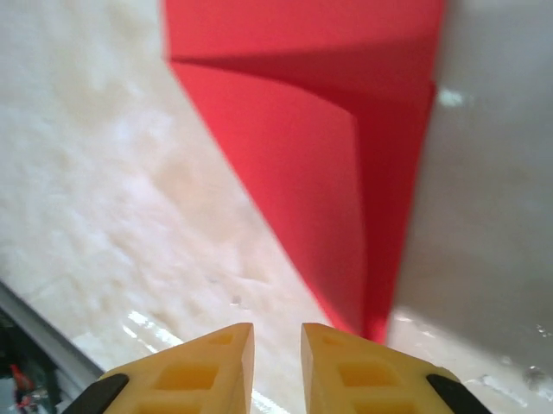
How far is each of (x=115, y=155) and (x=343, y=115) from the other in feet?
0.384

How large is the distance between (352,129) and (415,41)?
0.084 ft

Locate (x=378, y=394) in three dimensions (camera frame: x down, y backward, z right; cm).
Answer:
(3.1, -5.7, 1.7)

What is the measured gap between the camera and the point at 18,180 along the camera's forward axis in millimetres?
236

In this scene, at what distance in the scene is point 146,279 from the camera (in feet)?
0.578

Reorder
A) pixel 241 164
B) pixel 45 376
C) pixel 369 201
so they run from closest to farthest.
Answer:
pixel 369 201 → pixel 241 164 → pixel 45 376

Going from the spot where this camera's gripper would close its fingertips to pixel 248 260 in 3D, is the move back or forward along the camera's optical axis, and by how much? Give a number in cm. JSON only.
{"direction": "forward", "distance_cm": 3.8}

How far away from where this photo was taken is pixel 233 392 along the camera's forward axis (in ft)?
0.197

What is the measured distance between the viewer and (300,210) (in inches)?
4.38

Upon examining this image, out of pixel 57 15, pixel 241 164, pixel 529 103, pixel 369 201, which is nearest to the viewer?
pixel 529 103

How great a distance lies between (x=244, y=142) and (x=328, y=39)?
0.140 feet

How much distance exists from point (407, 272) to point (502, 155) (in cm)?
3.9

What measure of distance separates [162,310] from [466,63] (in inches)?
6.55

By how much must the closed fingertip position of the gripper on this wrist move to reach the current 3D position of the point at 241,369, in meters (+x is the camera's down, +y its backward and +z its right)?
(-0.003, 0.024, -0.008)

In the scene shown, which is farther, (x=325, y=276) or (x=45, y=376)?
(x=45, y=376)

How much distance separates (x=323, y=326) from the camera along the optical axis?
8.6 cm

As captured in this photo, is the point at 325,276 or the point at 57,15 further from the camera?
the point at 57,15

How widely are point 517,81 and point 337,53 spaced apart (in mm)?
42

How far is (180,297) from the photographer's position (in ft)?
0.537

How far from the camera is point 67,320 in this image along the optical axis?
10.05 inches

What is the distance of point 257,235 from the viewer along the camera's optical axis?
0.125 meters

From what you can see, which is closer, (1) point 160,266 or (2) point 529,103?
(2) point 529,103

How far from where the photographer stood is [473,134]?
79 millimetres

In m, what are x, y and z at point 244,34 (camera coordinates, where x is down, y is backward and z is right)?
(-0.055, -0.104, -0.010)

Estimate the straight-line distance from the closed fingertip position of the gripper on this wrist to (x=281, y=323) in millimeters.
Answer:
38

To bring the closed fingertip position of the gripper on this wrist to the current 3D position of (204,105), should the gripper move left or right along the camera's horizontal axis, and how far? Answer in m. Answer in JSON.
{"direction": "left", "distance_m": 0.027}

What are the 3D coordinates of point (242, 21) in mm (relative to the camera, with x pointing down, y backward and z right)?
(-58, -103, -11)
